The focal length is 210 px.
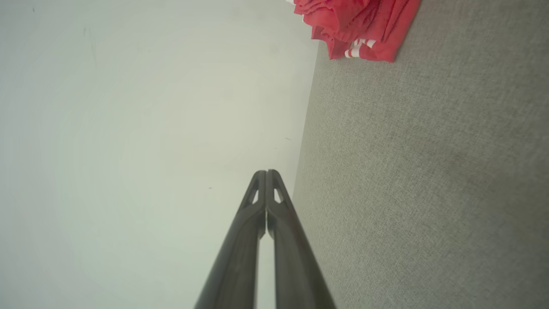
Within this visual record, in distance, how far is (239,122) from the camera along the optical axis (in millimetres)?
615

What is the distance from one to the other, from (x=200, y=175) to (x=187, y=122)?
0.17 meters

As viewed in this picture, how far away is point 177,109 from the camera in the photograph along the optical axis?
1.921 feet

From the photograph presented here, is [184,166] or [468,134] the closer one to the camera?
[468,134]

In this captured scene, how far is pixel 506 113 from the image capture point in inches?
4.34

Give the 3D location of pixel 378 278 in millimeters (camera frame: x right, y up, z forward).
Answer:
(101, -106, 204)

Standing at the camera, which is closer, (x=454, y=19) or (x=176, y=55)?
(x=454, y=19)

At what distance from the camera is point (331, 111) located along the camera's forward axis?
0.33m

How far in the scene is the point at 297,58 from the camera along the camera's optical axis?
1.799 ft

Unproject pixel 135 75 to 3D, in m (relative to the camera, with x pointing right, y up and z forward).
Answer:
(-0.339, 0.230, 0.499)

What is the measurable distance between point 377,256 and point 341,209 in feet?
0.26

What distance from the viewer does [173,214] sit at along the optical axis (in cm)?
70.3

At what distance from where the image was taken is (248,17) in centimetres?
50.5

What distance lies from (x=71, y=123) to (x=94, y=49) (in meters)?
0.19

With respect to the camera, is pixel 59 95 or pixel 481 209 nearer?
pixel 481 209

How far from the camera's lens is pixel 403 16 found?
16.7cm

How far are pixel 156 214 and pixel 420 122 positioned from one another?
747 mm

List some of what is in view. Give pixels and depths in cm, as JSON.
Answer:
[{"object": "crumpled garment", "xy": [356, 26], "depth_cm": 22.0}]
